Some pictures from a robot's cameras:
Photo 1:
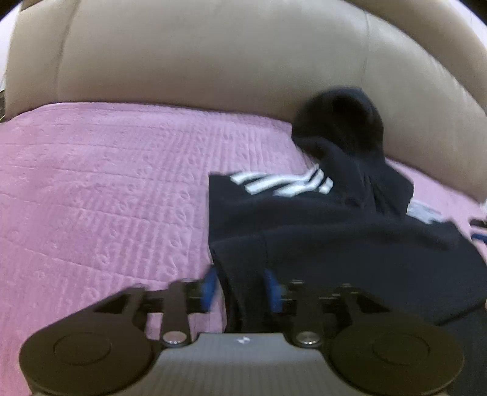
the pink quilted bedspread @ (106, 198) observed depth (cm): 22.9
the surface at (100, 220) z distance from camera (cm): 20.8
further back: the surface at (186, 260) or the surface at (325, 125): surface at (325, 125)
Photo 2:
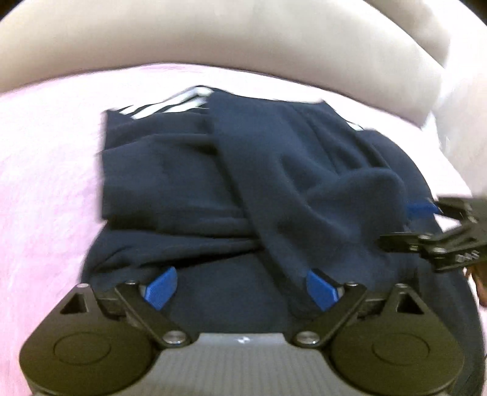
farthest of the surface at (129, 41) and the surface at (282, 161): surface at (129, 41)
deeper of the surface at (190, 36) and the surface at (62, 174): surface at (190, 36)
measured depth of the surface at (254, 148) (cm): 18.5
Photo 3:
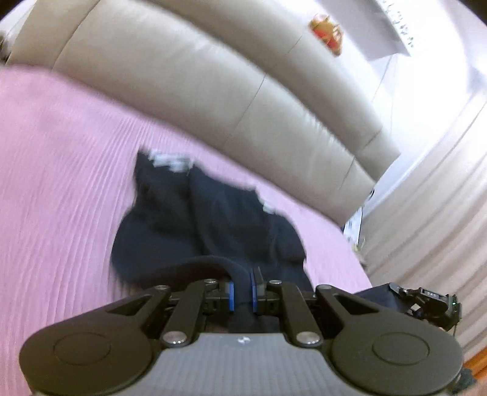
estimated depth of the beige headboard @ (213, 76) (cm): 63.4
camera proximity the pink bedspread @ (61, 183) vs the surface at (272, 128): pink bedspread @ (61, 183)
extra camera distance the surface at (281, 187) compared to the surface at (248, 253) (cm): 51.4
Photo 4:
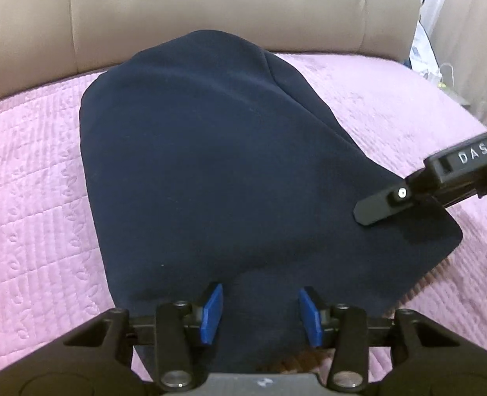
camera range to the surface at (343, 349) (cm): 6.5
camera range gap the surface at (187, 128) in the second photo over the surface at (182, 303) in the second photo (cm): 6.5
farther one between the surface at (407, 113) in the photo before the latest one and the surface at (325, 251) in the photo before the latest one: surface at (407, 113) in the photo before the latest one
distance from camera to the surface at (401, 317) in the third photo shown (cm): 5.8
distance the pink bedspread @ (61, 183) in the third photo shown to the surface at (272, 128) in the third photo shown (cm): 71.8
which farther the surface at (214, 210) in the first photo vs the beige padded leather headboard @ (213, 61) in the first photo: beige padded leather headboard @ (213, 61) in the first photo
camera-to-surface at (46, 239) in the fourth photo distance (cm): 19.4
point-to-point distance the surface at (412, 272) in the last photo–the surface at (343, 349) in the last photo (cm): 13.1
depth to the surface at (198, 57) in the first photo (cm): 34.3
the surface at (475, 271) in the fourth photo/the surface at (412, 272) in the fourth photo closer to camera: surface at (412, 272) in the fourth photo
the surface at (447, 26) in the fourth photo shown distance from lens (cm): 89.6
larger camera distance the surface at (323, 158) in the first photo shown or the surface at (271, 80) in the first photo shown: surface at (271, 80) in the first photo shown
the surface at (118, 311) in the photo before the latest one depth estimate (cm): 6.9
